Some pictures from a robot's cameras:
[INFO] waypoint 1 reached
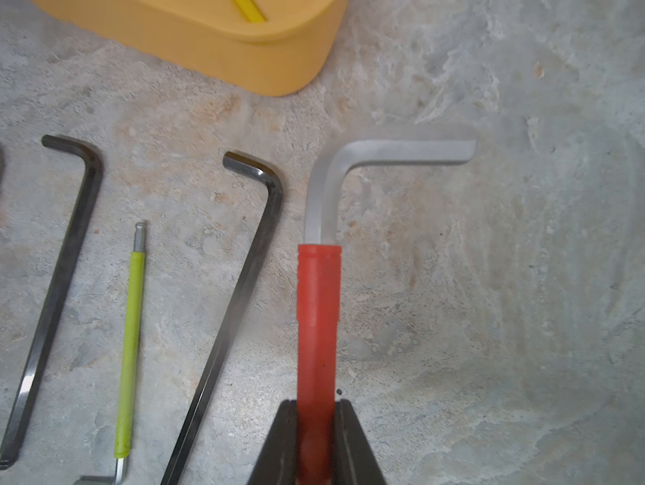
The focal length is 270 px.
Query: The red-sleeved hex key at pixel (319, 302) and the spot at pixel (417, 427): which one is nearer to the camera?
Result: the red-sleeved hex key at pixel (319, 302)
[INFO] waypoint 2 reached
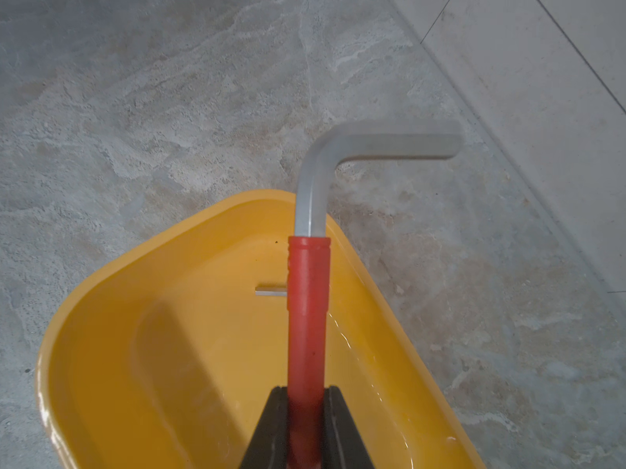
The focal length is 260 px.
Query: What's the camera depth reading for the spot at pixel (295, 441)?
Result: 8.0 cm
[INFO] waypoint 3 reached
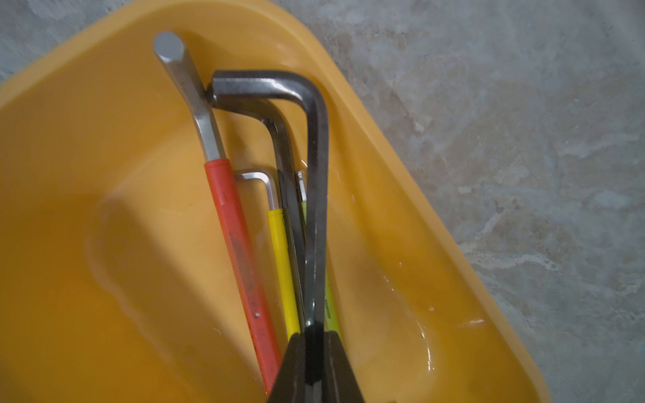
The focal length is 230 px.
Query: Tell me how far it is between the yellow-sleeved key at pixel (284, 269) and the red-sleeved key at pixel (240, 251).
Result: 2.9 cm
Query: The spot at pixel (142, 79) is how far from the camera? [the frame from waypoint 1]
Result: 19.9 cm
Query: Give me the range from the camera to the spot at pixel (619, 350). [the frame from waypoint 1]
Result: 18.4 cm
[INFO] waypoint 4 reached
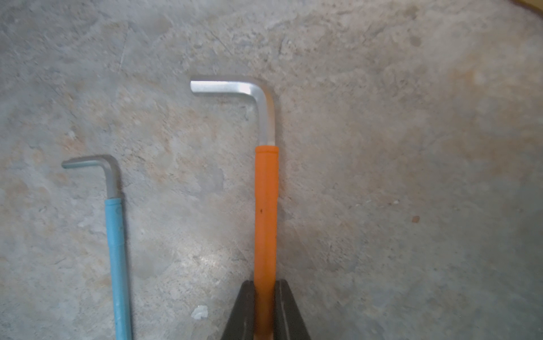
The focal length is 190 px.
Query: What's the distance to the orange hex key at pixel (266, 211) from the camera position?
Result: 10.0 cm
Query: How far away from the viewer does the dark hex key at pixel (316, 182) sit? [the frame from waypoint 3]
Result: 9.6 cm
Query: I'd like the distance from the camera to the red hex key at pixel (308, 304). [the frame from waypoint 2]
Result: 8.4 cm
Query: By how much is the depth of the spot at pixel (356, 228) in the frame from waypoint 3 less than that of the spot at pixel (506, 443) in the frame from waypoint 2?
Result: 7.3 cm
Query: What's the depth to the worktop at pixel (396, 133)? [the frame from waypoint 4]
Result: 9.4 cm
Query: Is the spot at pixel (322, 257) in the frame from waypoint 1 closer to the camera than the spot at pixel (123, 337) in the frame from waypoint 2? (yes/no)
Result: yes
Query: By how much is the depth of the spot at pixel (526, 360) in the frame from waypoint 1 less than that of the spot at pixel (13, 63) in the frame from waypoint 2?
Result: 3.1 cm
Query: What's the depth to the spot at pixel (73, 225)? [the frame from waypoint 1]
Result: 18.0 cm
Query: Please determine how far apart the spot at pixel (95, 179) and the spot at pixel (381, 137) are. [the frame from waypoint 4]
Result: 15.2 cm
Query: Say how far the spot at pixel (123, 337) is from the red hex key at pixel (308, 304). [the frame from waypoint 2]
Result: 16.3 cm
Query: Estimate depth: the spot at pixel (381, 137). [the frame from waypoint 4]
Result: 9.4 cm
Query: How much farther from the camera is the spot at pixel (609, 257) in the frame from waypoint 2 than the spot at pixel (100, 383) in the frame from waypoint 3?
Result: 16.4 cm
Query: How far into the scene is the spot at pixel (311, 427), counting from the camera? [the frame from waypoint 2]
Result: 8.1 cm
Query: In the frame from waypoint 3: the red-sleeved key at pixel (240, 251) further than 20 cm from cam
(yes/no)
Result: no
